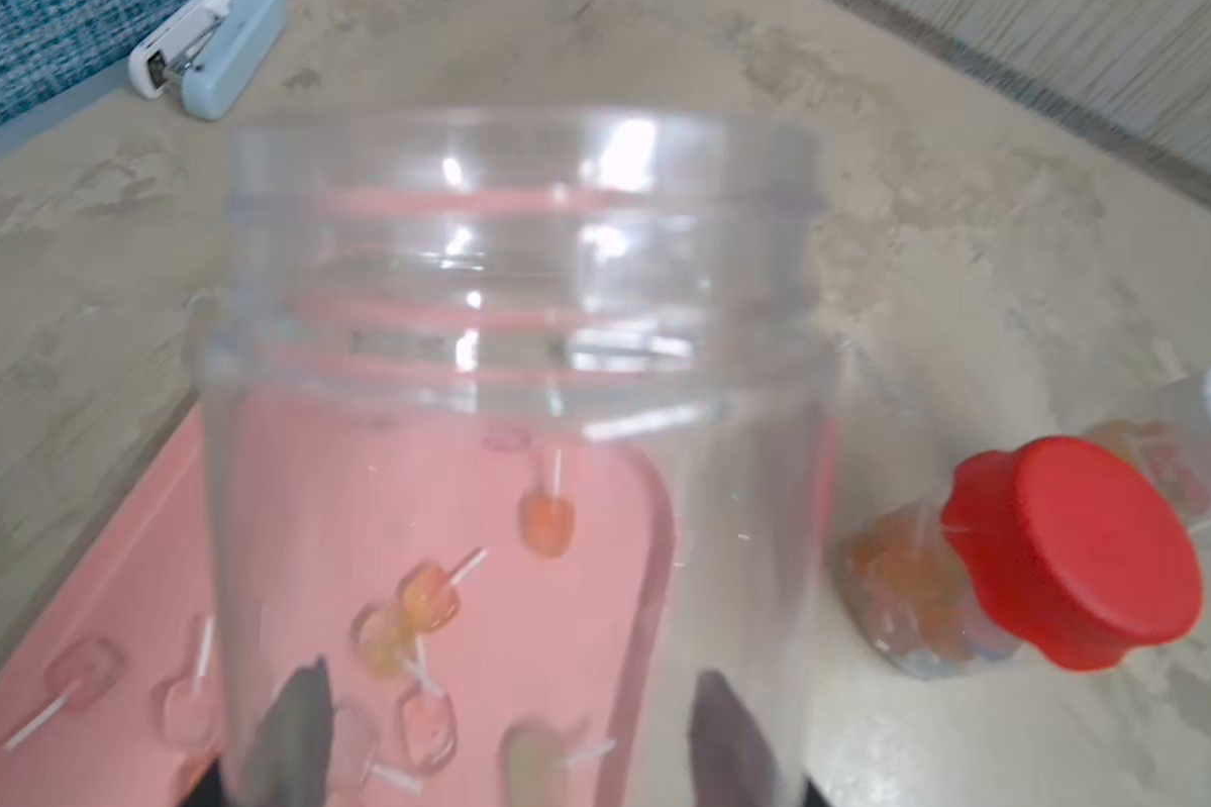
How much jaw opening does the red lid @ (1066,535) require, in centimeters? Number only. 7.0
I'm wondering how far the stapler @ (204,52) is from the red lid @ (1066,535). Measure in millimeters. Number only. 441
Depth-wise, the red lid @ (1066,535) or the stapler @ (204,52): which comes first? red lid
